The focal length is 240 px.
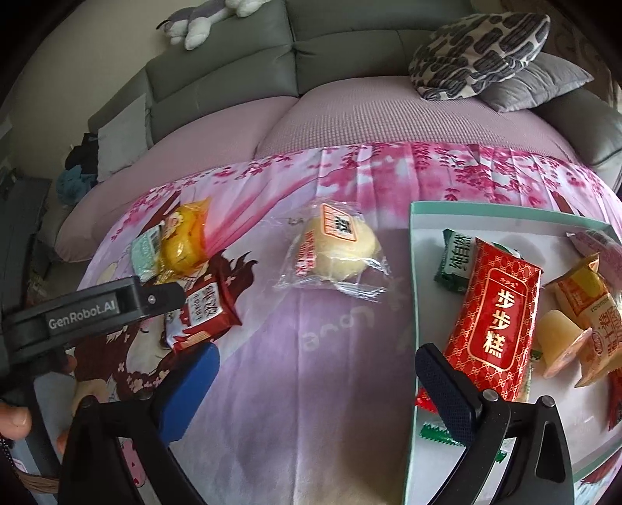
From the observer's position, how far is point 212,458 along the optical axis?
0.127 metres

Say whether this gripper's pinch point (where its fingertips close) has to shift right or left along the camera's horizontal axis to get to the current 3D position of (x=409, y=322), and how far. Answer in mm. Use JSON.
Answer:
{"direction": "right", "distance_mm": 65}

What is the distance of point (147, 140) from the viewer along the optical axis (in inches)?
33.24

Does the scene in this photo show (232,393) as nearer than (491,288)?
No

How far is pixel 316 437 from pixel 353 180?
0.825 feet

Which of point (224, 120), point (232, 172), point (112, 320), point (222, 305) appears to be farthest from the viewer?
point (224, 120)

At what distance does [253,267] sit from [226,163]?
326mm

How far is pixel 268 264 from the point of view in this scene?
0.215 meters

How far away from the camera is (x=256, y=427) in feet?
0.452

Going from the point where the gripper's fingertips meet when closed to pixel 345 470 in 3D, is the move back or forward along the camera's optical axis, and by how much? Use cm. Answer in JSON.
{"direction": "back", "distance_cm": 1.9}

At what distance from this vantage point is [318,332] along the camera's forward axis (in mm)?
168

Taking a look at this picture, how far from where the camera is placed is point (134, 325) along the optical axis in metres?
0.215

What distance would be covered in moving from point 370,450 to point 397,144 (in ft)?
1.154

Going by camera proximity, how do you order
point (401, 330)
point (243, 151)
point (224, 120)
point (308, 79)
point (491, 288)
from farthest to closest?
point (308, 79) > point (224, 120) > point (243, 151) > point (401, 330) > point (491, 288)

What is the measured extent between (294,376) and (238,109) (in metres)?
0.854

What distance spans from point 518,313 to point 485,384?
0.048 meters

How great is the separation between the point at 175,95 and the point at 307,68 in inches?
24.76

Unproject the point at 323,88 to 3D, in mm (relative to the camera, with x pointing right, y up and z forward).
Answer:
(26, 596, 597)

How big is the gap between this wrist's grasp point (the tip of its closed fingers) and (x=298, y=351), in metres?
0.041

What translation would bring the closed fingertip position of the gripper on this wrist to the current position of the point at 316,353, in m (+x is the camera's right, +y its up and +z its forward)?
(-0.001, -0.019, 0.031)

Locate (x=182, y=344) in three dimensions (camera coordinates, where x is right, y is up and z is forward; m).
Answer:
(-0.115, -0.060, 0.177)

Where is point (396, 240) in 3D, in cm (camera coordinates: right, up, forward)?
(7.0, 2.9, 19.7)

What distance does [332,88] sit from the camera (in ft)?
1.818

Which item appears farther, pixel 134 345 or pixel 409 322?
pixel 134 345

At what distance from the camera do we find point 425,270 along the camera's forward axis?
0.566 ft

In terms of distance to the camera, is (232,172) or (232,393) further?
(232,172)

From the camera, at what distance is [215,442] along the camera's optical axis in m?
0.134
